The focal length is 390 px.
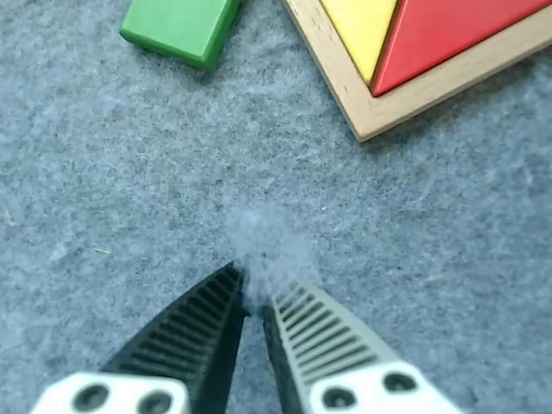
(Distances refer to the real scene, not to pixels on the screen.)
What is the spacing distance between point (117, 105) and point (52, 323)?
0.083 m

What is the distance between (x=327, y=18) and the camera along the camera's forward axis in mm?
125

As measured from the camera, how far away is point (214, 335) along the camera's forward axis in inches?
3.75

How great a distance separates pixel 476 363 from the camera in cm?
12.0

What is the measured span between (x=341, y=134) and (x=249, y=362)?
8.2 centimetres

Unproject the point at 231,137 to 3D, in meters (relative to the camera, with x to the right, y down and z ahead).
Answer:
(-0.015, -0.024, 0.136)

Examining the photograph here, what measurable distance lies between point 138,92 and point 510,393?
158mm

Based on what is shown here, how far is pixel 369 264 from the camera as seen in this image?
0.126 metres

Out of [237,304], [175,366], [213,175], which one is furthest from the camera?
[213,175]

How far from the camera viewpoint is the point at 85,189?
14.3cm

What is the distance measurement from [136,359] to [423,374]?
0.087 metres

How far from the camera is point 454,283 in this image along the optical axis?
0.122 m

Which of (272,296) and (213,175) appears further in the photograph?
(213,175)

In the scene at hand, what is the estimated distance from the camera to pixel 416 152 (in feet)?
0.415

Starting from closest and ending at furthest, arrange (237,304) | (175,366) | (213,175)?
(175,366)
(237,304)
(213,175)

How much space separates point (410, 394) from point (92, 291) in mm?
113

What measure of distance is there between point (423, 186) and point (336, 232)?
31mm

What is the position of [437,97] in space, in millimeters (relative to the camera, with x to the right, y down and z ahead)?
(50, -33, 120)

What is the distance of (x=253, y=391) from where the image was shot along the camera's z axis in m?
0.130

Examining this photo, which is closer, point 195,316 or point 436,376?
point 195,316

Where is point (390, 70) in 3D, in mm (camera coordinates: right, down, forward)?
(35, -42, 120)

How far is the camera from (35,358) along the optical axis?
142mm

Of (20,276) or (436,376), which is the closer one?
(436,376)
